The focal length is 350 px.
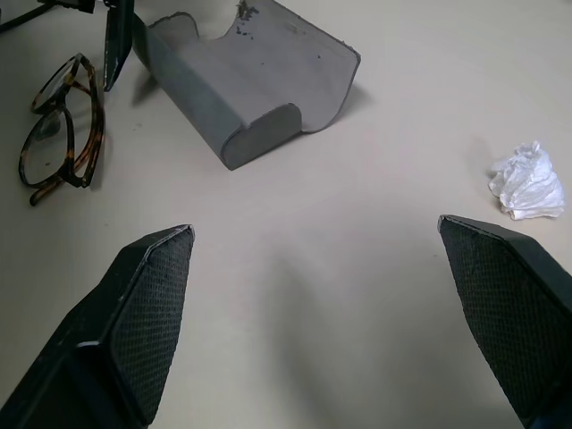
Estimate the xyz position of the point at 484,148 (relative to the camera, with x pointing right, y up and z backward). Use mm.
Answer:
(140, 43, -244)

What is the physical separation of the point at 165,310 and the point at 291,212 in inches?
5.28

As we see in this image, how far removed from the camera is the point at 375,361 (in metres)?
0.154

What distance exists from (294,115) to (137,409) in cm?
19.8

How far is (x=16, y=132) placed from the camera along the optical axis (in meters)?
0.244

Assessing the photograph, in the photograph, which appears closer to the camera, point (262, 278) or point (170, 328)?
point (170, 328)

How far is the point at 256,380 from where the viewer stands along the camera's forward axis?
0.150 meters

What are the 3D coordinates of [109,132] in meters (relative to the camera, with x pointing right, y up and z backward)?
(-0.121, 0.055, -0.246)

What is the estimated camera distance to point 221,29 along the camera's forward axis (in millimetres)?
329

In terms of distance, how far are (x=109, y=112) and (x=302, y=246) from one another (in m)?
0.179

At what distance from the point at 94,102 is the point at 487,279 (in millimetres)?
275

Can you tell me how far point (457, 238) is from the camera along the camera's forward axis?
9.1 cm

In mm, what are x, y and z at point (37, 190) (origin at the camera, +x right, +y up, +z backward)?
(-147, 12, -210)

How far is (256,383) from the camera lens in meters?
0.149

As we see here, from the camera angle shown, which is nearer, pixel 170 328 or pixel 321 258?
pixel 170 328

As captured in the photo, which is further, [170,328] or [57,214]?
[57,214]

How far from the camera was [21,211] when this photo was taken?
0.204 meters

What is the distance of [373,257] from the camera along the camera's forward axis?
0.616 feet

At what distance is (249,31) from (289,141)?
119 millimetres

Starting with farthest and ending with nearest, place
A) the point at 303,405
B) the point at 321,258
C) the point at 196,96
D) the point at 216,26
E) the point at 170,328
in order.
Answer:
the point at 216,26 > the point at 196,96 > the point at 321,258 > the point at 303,405 > the point at 170,328

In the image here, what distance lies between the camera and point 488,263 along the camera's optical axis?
77mm

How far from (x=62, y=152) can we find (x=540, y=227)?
0.302 meters

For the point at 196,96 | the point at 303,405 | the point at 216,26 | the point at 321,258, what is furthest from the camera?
the point at 216,26
